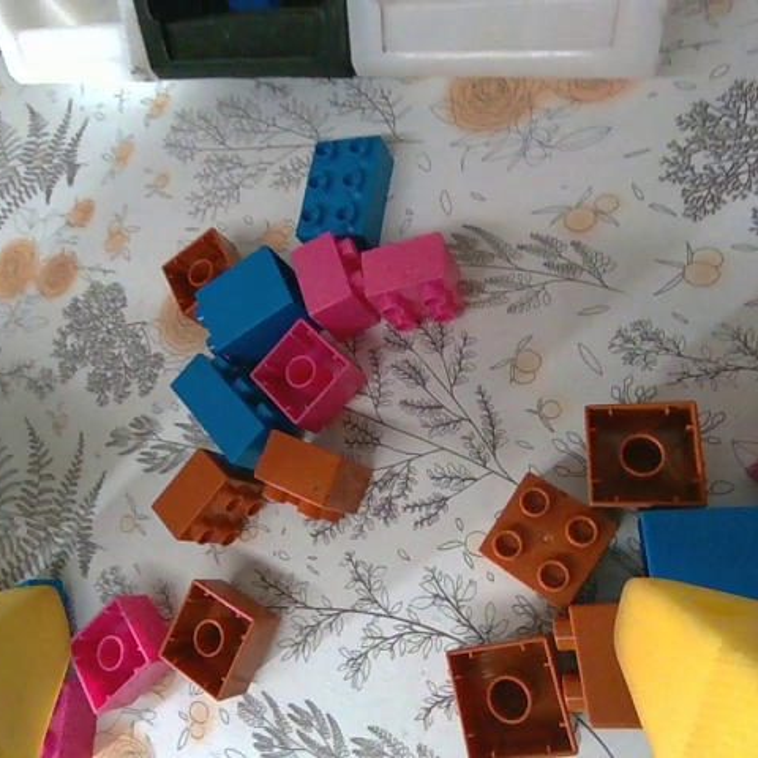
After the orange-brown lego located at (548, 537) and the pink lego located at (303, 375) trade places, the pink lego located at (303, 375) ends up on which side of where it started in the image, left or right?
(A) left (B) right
(B) right
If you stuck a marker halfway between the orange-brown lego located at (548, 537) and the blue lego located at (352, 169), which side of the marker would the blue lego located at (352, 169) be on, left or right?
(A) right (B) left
(B) left
